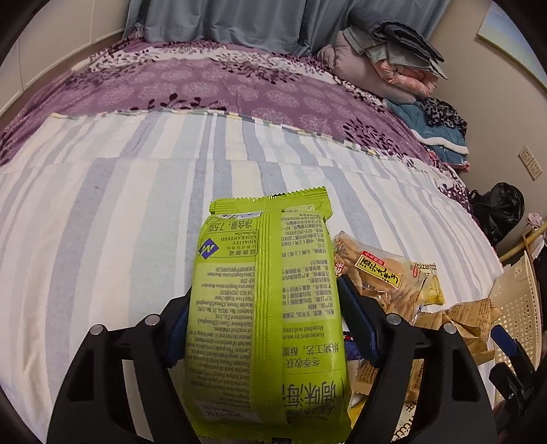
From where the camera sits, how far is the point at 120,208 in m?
0.15

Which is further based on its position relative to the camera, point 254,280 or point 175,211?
point 175,211

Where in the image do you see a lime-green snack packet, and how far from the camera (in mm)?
(267, 290), 84 mm

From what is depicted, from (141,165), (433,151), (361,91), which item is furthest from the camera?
(361,91)

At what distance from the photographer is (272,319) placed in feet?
0.25

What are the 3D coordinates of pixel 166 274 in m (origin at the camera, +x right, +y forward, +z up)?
(-0.073, 0.132, -0.036)

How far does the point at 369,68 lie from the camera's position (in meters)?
0.80

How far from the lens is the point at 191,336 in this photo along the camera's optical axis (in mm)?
75

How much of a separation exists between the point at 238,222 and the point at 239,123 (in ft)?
1.08

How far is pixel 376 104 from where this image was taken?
32.43 inches

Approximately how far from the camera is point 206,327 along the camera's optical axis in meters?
0.08

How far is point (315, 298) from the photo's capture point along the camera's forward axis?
7.9 cm

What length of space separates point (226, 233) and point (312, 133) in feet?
1.32

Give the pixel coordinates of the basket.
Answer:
(516,301)

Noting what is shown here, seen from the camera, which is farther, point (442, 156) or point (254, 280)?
point (442, 156)

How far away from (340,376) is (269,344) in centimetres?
3.1

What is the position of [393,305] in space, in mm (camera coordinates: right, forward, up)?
(85, 120, -56)

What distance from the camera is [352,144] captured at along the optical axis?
46.8 centimetres

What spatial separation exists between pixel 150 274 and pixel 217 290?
0.07 metres
